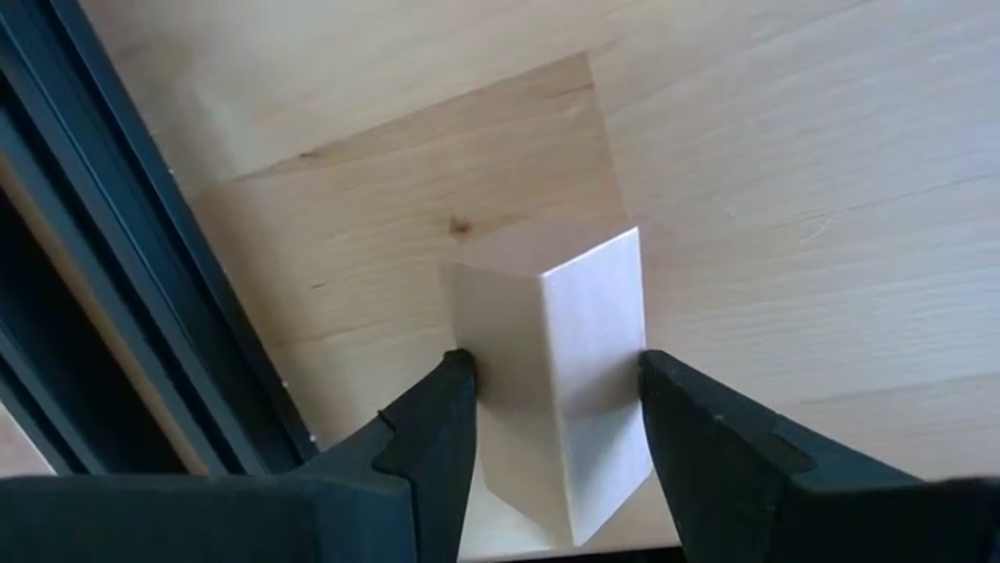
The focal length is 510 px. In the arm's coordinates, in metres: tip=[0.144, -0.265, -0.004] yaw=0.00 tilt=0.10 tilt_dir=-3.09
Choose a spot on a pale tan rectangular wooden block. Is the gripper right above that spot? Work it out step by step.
Pale tan rectangular wooden block: pixel (542, 280)
Where the gripper would land: (551, 375)
Error right in the picture ≈ -0.002 m
Error up in the picture ≈ 0.028 m
Picture right, in the arm's axes = (cos(yaw), sin(yaw)) = (cos(0.00), sin(0.00)) = (1.000, 0.000)
Picture up, in the arm's axes = (-sin(yaw), cos(yaw)) = (0.000, 1.000)
Move = error right × picture right + error up × picture up = -0.002 × (1.000, 0.000) + 0.028 × (0.000, 1.000) = (-0.002, 0.028) m
Target = tip + move = (0.144, -0.265) + (-0.002, 0.028) = (0.142, -0.237) m
Length of the move = √((-0.002)² + 0.028²) = 0.028 m
Lined up (within 0.02 m)? 0.028 ≥ 0.02, so no
